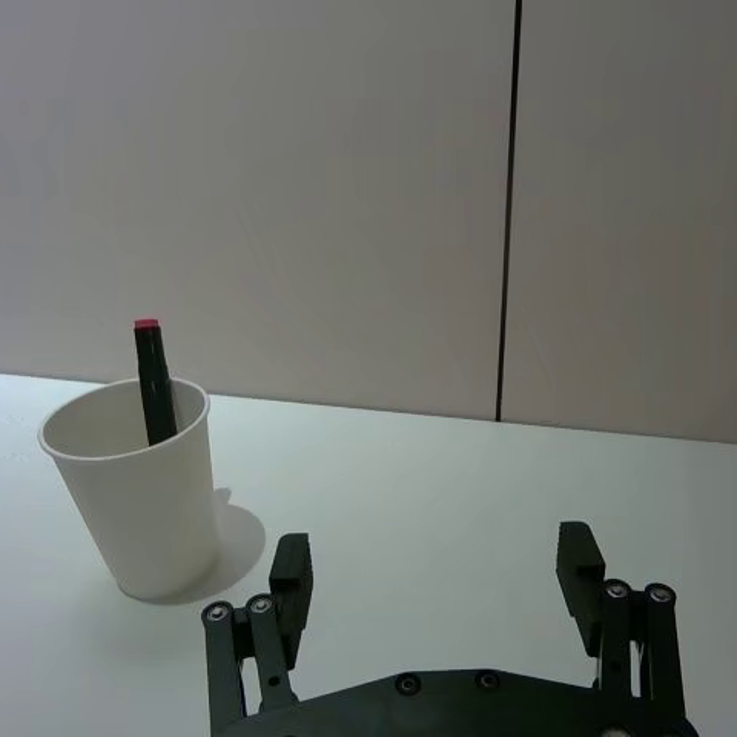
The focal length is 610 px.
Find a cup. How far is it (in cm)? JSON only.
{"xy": [138, 485], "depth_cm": 31.7}
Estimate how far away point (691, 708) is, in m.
0.32
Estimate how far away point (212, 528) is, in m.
0.38
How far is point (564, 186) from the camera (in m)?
0.45
